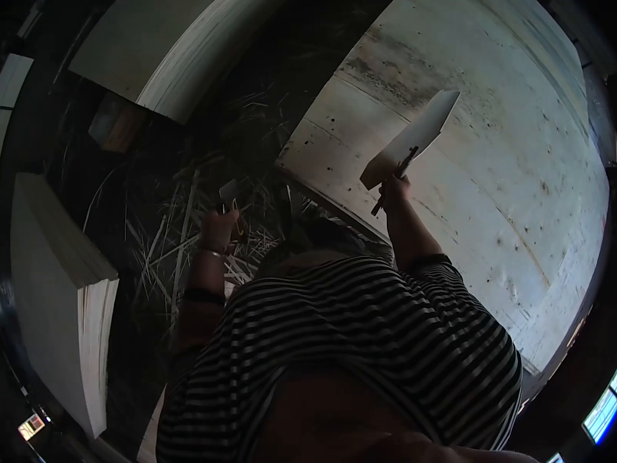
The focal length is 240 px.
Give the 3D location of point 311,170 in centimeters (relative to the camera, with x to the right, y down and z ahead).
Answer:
(1.0, -17.1, 65.5)

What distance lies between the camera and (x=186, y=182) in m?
1.277

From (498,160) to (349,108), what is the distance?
51.7cm

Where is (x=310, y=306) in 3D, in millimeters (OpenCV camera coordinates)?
(3, 79, 242)

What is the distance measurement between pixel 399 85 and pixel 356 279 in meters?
0.622

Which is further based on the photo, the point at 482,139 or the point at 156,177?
the point at 156,177

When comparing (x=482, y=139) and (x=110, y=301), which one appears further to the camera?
(x=110, y=301)

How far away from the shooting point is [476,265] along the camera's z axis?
65.6 cm

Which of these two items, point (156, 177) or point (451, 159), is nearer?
point (451, 159)

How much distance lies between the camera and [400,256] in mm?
436

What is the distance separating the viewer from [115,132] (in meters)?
1.080

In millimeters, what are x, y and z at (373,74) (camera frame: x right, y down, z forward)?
(201, -465, 573)

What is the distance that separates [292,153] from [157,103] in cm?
74.5

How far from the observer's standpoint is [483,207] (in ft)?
2.016

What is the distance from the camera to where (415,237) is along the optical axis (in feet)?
1.374

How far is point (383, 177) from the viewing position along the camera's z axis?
548 millimetres

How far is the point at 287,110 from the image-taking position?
3.982 feet

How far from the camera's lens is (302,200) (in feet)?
4.245

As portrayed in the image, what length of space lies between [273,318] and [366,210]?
0.481 m

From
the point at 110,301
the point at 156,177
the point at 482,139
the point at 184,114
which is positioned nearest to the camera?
the point at 482,139

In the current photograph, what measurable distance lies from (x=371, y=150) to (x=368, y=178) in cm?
13.1

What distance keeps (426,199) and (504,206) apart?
0.320 metres

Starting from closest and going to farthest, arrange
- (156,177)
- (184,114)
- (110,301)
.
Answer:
(110,301)
(184,114)
(156,177)
